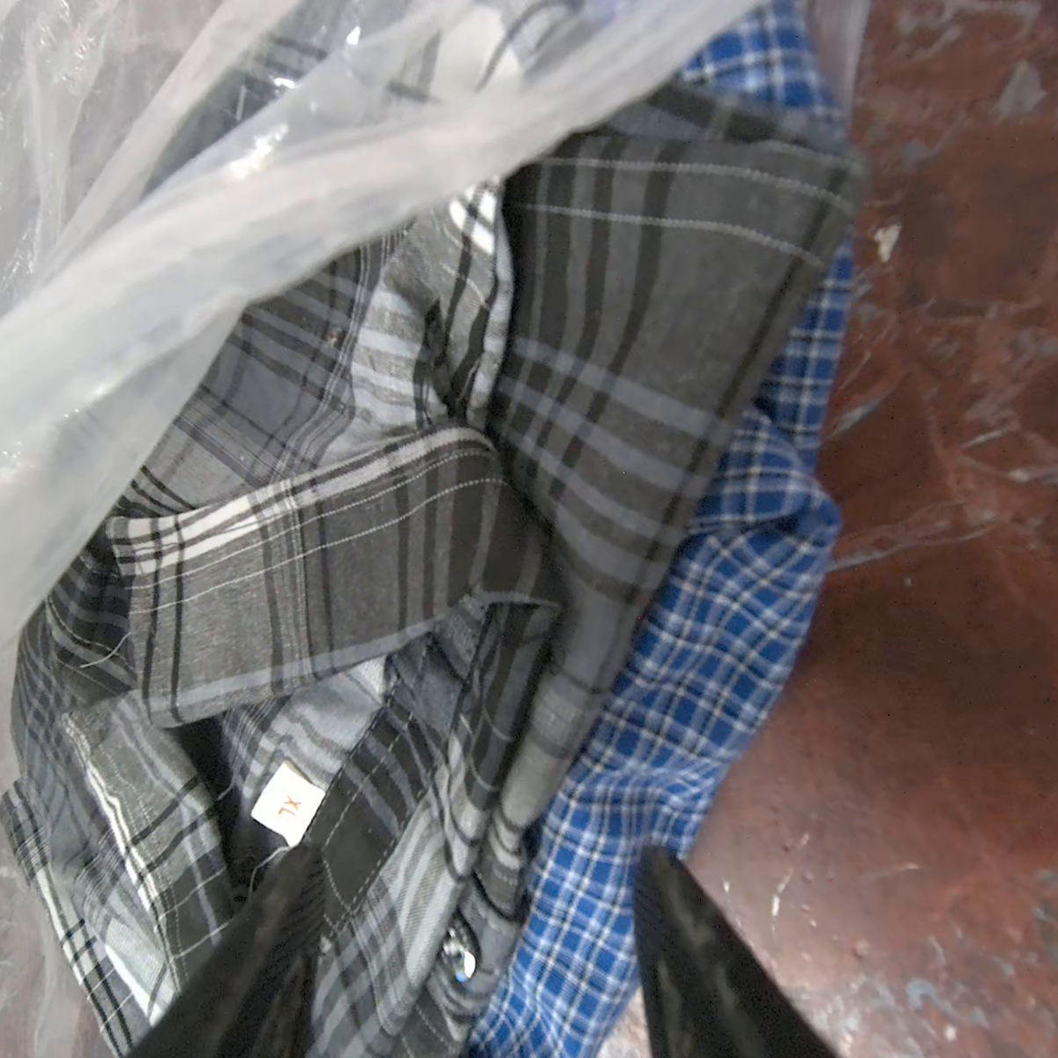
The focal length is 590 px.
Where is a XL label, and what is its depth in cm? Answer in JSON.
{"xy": [289, 801], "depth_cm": 17.1}
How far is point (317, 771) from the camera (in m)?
0.168
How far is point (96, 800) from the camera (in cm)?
19.1
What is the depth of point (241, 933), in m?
0.071
